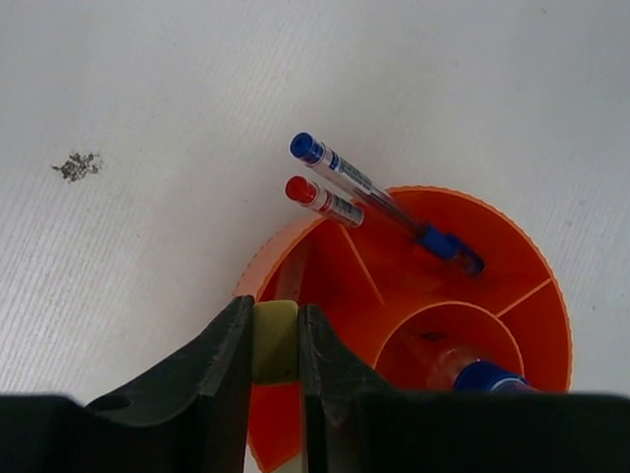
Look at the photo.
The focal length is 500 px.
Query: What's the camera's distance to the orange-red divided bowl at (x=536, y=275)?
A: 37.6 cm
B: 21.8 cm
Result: B: 21.8 cm
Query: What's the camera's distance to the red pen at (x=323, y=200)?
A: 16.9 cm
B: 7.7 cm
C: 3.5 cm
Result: A: 16.9 cm
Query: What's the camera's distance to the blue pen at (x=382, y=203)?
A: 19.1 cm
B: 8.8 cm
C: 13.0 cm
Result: A: 19.1 cm
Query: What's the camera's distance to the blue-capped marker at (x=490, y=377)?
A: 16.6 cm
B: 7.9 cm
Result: A: 16.6 cm
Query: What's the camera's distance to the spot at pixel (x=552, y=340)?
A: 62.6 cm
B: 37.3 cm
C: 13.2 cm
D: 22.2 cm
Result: D: 22.2 cm
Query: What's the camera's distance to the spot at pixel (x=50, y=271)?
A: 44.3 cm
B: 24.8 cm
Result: B: 24.8 cm
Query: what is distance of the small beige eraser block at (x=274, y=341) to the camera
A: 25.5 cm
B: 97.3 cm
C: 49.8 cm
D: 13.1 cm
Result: D: 13.1 cm
